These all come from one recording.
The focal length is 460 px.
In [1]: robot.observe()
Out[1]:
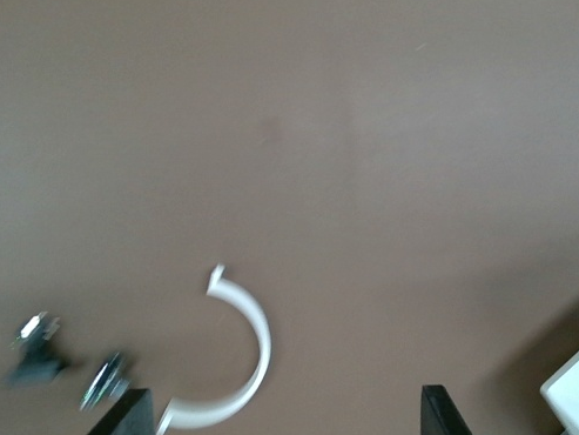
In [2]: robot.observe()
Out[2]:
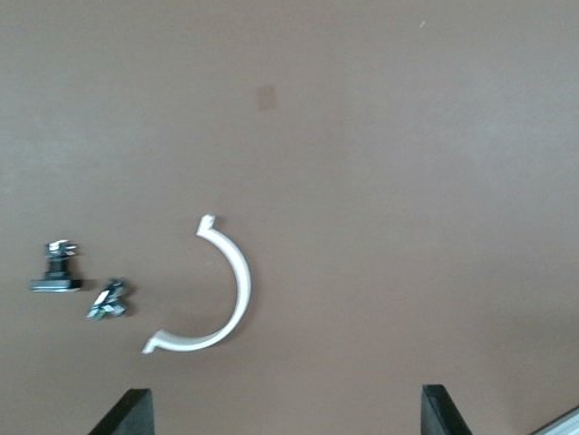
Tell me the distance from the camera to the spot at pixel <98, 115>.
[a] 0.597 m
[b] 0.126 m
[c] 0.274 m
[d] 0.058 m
a
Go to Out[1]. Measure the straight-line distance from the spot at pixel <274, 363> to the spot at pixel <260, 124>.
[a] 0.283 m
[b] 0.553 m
a
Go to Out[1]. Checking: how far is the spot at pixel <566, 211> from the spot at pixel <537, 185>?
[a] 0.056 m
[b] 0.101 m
a
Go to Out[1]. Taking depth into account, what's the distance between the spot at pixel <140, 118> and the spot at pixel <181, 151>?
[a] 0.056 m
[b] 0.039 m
a
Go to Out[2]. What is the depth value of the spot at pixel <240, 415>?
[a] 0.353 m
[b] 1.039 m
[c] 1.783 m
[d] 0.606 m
d
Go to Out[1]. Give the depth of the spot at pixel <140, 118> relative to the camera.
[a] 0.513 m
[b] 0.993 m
a
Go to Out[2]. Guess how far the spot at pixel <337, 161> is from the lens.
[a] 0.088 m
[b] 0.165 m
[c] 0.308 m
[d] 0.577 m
d
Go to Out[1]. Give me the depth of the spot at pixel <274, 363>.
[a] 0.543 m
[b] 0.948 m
a
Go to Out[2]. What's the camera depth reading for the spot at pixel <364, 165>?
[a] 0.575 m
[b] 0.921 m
a
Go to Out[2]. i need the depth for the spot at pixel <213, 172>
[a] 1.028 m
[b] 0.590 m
b
